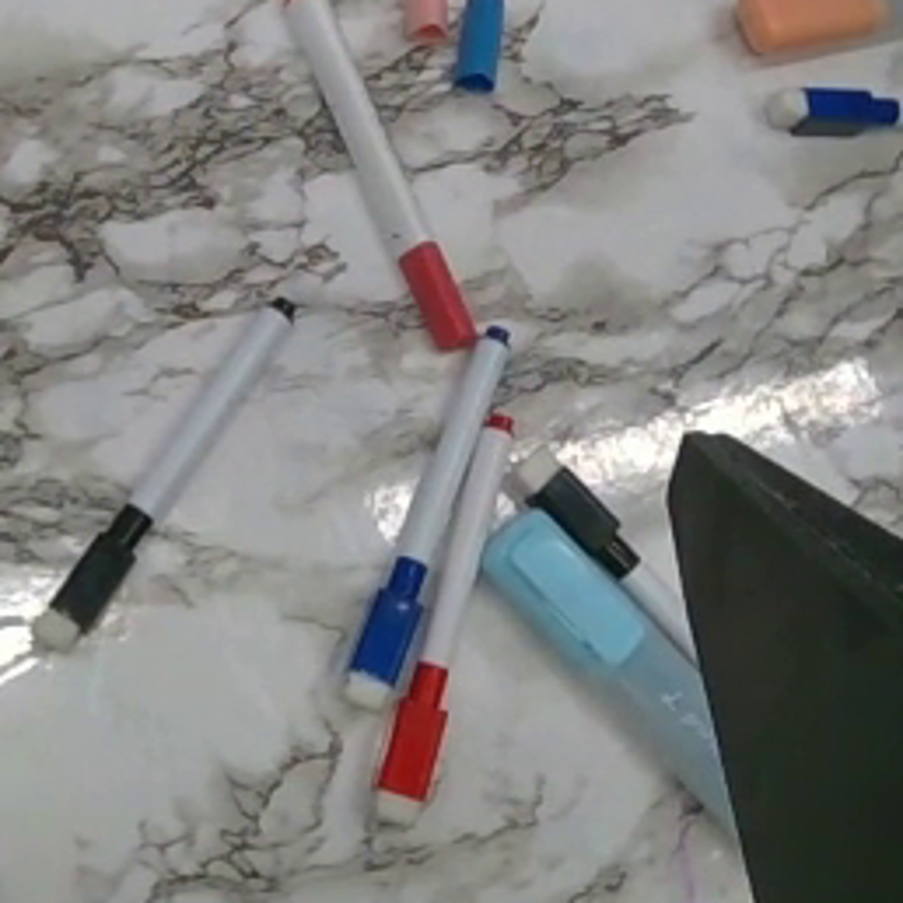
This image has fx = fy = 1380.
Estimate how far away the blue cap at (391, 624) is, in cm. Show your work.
Actual size ≈ 3.2 cm
Edges: (373, 677), (414, 562)
Apparent size = √((414 − 373)² + (677 − 562)²) = 122 px
Depth = focal length × actual size / apparent size = 1380 × 3.2 / 122 = 36.2 cm
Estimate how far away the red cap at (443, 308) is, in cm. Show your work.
Actual size ≈ 3.1 cm
Edges: (417, 250), (462, 349)
Apparent size = √((462 − 417)² + (349 − 250)²) = 109 px
Depth = focal length × actual size / apparent size = 1380 × 3.1 / 109 = 39.2 cm
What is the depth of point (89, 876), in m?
0.339
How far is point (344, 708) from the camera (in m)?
0.360
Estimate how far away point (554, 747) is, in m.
0.365
